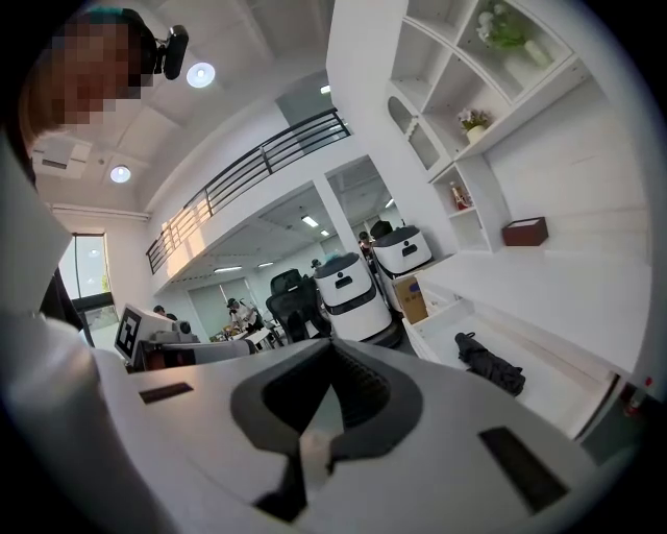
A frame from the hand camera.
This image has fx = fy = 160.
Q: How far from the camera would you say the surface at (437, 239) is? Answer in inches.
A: The camera sees the surface at (437, 239) at a depth of 60.9 in.
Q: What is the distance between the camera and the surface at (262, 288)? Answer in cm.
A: Looking through the camera, the surface at (262, 288) is about 445.6 cm away.
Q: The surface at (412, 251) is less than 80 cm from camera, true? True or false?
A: false
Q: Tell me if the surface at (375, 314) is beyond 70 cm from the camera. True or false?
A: true
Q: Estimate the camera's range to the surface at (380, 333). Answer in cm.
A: Along the camera's viewing axis, the surface at (380, 333) is 140.6 cm out.
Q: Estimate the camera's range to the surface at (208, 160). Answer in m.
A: Relative to the camera, the surface at (208, 160) sits at a depth of 2.672 m.
